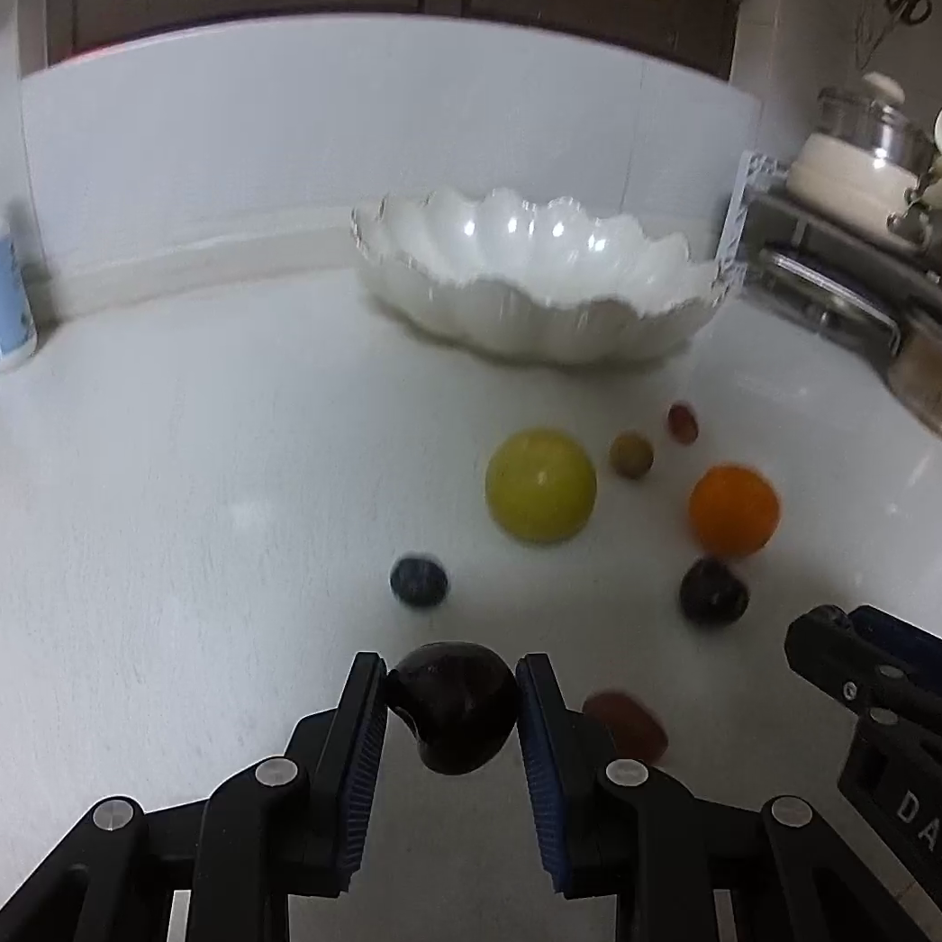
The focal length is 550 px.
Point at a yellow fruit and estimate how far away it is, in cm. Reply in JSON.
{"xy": [538, 475], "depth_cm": 21.7}
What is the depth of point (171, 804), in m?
0.15
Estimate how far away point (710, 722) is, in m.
0.18
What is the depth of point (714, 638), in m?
0.21
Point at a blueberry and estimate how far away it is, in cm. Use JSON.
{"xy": [419, 581], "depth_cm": 20.8}
